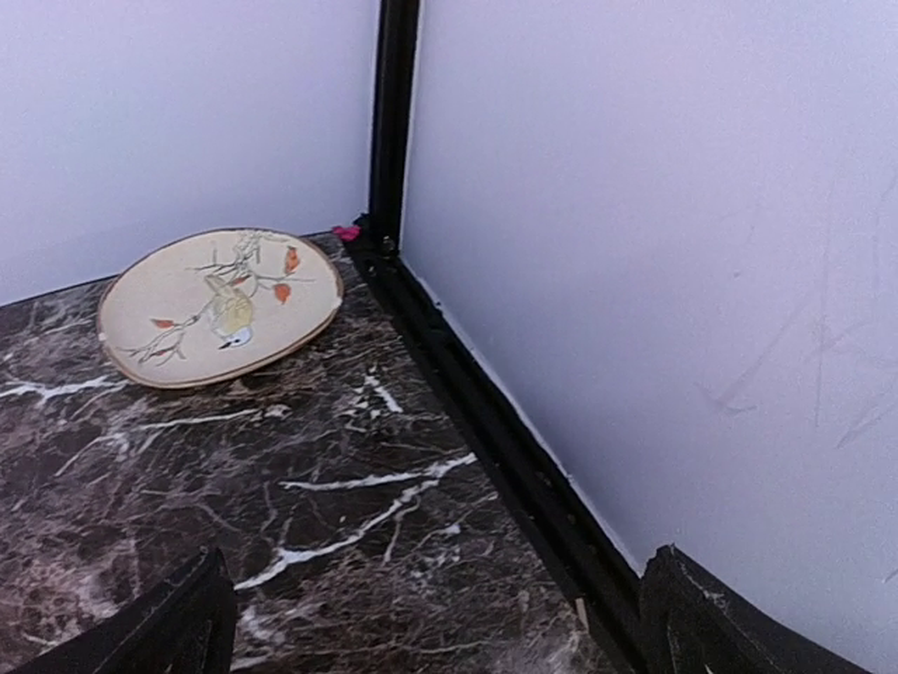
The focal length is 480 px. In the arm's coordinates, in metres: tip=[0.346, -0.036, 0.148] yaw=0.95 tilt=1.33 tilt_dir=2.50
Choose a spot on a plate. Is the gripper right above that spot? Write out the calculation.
Plate: at (216, 305)
Spot straight below the gripper: below the image
Offset right in the image ≈ -0.165 m
Offset up in the image ≈ 0.252 m
Image right, in the arm's axes = (cos(yaw), sin(yaw)) = (cos(0.95), sin(0.95)) = (0.582, 0.813)
Image up, in the arm's axes = (-sin(yaw), cos(yaw)) = (-0.813, 0.582)
Move = offset right × image right + offset up × image up = -0.165 × (0.582, 0.813) + 0.252 × (-0.813, 0.582) = (-0.301, 0.013) m
Goal = tip + move = (0.346, -0.036) + (-0.301, 0.013) = (0.045, -0.023) m
Length of the move = √((-0.301)² + 0.013²) = 0.301 m
Lined up (within 0.02 m)? 0.301 ≥ 0.02, so no
